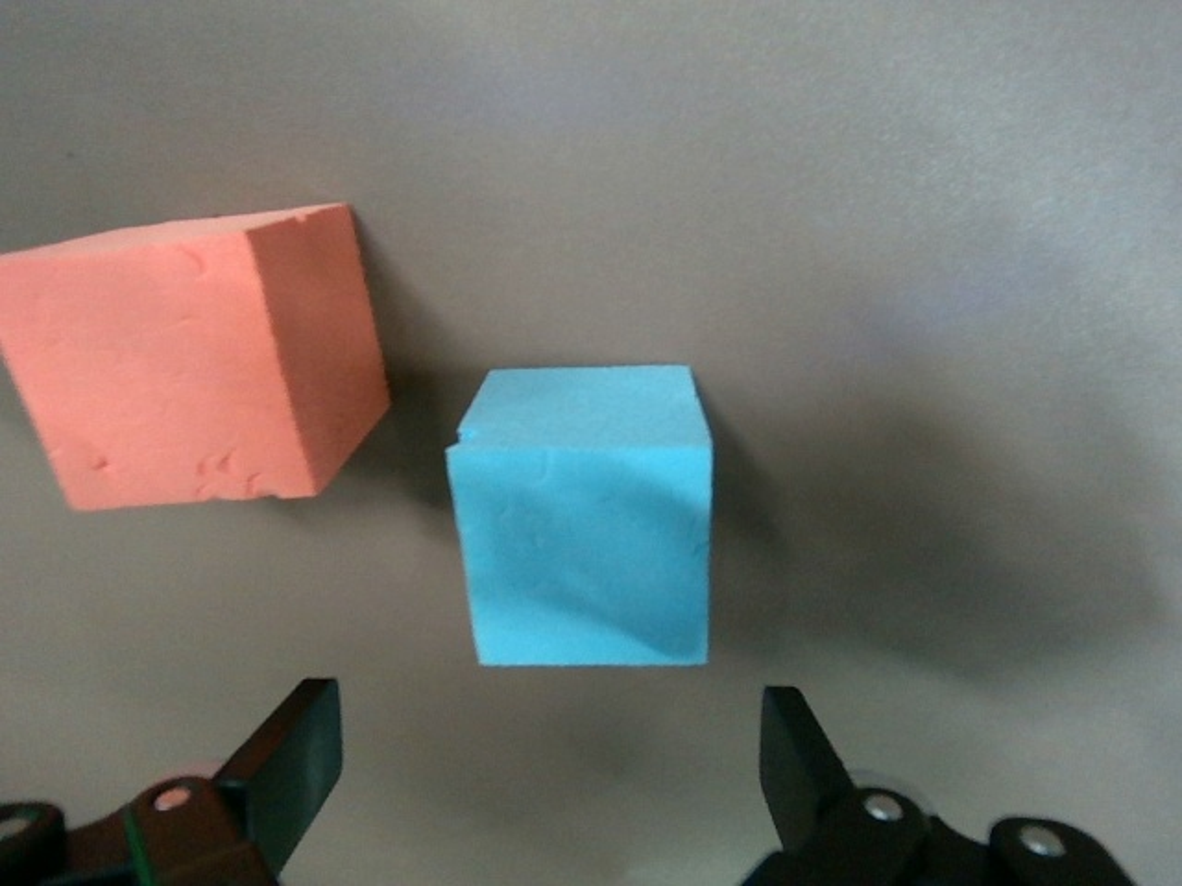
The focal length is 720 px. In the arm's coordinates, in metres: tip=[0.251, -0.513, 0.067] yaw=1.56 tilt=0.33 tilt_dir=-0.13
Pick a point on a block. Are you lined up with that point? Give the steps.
Block: at (194, 360)
Where the gripper would land: (557, 673)
Offset right in the image ≈ -0.074 m
Offset up in the image ≈ 0.081 m
Image right, in the arm's axes = (cos(yaw), sin(yaw)) = (cos(1.56), sin(1.56)) = (0.011, 1.000)
Image up, in the arm's axes = (-sin(yaw), cos(yaw)) = (-1.000, 0.011)
Move = offset right × image right + offset up × image up = -0.074 × (0.011, 1.000) + 0.081 × (-1.000, 0.011) = (-0.082, -0.073) m
Goal = tip + move = (0.251, -0.513) + (-0.082, -0.073) = (0.169, -0.586) m
Distance to move = √((-0.082)² + (-0.073)²) = 0.110 m
Lined up (within 0.02 m)? 0.110 ≥ 0.02, so no
